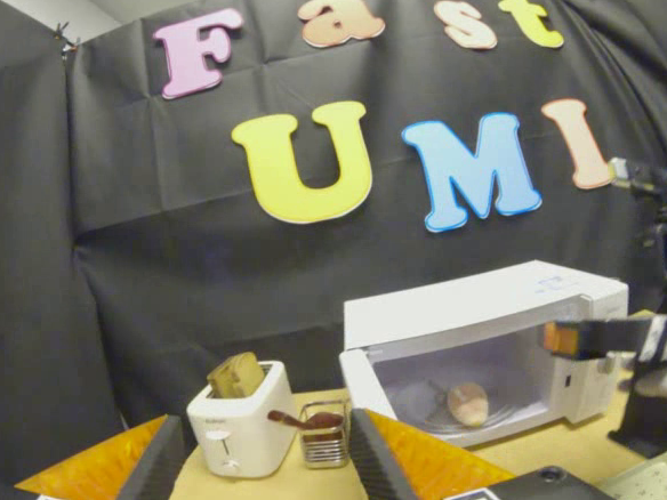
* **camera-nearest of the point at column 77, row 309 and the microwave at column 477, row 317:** the microwave at column 477, row 317
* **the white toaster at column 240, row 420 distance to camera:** 48.0 cm
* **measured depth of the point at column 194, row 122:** 88.1 cm
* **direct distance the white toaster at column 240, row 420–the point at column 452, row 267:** 63.5 cm
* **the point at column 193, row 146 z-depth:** 86.7 cm
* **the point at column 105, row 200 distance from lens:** 79.1 cm
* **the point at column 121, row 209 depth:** 79.8 cm
